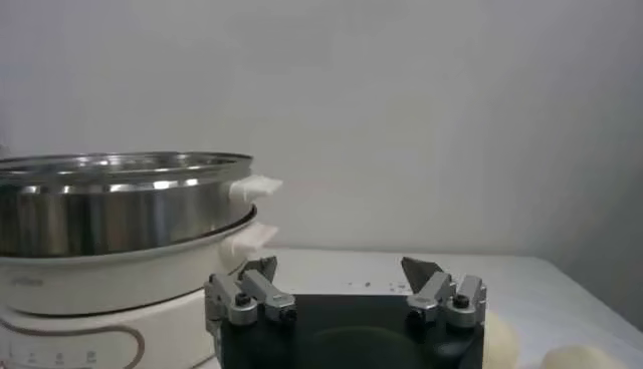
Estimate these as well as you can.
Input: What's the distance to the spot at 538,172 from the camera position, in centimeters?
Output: Maybe 63.9 centimeters.
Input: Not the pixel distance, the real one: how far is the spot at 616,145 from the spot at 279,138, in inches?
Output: That's roughly 25.5 inches.
